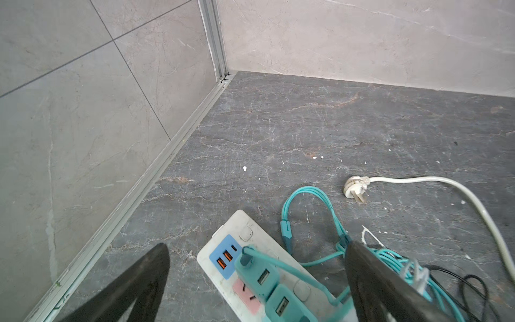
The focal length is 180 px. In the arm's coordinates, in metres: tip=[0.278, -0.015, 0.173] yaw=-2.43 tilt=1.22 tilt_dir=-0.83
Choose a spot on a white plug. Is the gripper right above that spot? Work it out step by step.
White plug: pixel (356, 185)
Where the gripper would land: (263, 288)
Error right in the image ~ 0.139 m
Error up in the image ~ 0.118 m
Image right, in the arm's axes = (cos(yaw), sin(yaw)) = (cos(-2.43), sin(-2.43)) = (-0.757, -0.653)
Image up, in the arm's axes = (-sin(yaw), cos(yaw)) = (0.653, -0.757)
Move = error right * image right + error up * image up = 0.139 * (-0.757, -0.653) + 0.118 * (0.653, -0.757) = (-0.028, -0.180) m
New position = tip + move = (0.278, -0.015) + (-0.028, -0.180) = (0.250, -0.195) m
Distance to move = sqrt((-0.028)**2 + (-0.180)**2) = 0.182 m
Lined up (within 0.02 m)? 0.182 >= 0.02, so no
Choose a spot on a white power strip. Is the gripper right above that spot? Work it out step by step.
White power strip: pixel (240, 226)
Where the gripper would land: (263, 288)
Error right in the image ~ -0.030 m
Error up in the image ~ 0.071 m
Image right, in the arm's axes = (cos(yaw), sin(yaw)) = (cos(-2.43), sin(-2.43)) = (-0.757, -0.653)
Image up, in the arm's axes = (-sin(yaw), cos(yaw)) = (0.653, -0.757)
Move = error right * image right + error up * image up = -0.030 * (-0.757, -0.653) + 0.071 * (0.653, -0.757) = (0.069, -0.034) m
New position = tip + move = (0.278, -0.015) + (0.069, -0.034) = (0.347, -0.049) m
Distance to move = sqrt(0.069**2 + (-0.034)**2) = 0.077 m
Lined up (within 0.02 m)? 0.077 >= 0.02, so no
